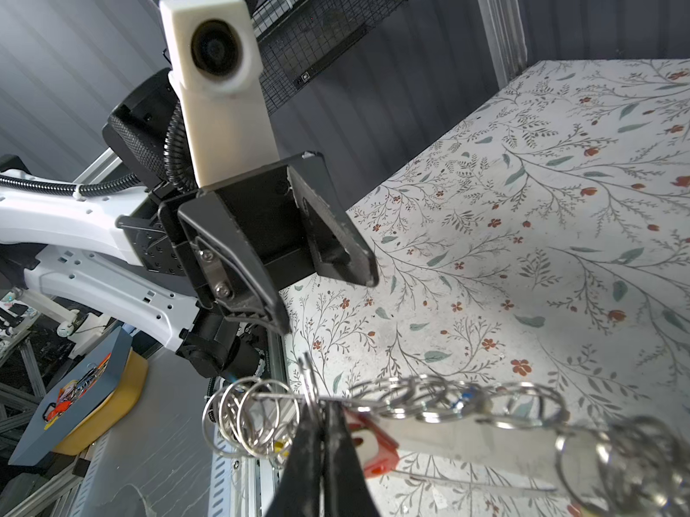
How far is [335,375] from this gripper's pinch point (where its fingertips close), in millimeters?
332

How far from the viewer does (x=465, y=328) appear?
1.164 ft

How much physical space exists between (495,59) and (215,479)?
937 mm

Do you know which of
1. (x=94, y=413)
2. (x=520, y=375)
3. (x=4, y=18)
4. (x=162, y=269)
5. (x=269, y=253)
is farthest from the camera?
(x=94, y=413)

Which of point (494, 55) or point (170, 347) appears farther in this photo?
point (494, 55)

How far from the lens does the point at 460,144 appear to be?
59.4 cm

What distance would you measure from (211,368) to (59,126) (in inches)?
20.15

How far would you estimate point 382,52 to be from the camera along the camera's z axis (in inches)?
23.97

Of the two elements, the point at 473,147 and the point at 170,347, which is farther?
the point at 473,147

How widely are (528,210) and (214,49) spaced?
0.422 meters

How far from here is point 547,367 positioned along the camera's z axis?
0.291 meters

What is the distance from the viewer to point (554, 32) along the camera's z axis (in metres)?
0.583

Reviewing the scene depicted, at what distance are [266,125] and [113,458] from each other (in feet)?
2.396

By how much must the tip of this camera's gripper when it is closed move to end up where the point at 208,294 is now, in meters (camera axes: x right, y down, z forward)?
(-0.076, -0.028, 0.077)

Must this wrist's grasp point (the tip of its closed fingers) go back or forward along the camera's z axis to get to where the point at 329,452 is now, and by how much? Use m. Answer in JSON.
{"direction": "back", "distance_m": 0.022}

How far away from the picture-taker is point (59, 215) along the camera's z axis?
26.3 cm

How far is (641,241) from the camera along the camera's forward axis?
317 millimetres

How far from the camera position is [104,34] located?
456 millimetres

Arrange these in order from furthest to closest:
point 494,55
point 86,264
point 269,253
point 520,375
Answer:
point 494,55 → point 86,264 → point 520,375 → point 269,253

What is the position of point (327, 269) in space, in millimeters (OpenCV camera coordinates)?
(-11, 6, 166)

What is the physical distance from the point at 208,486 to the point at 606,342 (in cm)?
50.1

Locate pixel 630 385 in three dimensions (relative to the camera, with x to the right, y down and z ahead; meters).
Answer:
(0.230, 0.096, 0.256)

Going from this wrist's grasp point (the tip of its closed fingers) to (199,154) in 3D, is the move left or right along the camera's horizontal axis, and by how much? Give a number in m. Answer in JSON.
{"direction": "left", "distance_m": 0.071}

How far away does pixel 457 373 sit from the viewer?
1.079 ft

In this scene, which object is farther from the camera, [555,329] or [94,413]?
[94,413]

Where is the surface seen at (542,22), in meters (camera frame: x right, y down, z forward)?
(0.384, -0.435, 0.590)
